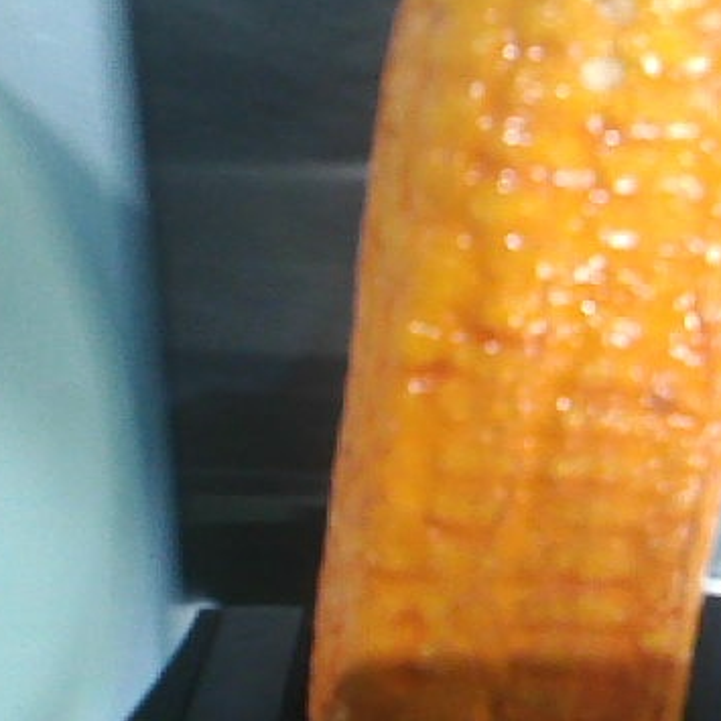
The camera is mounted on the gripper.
Query: how far is the corn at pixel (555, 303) off the gripper centerline, left or right, in cm?
Result: Right 0.5 centimeters.
Query: In the end effector's frame, what's the up/down move from the current aim to the corn?
1: down 5.2 centimeters
2: up 5.2 centimeters
Result: 2
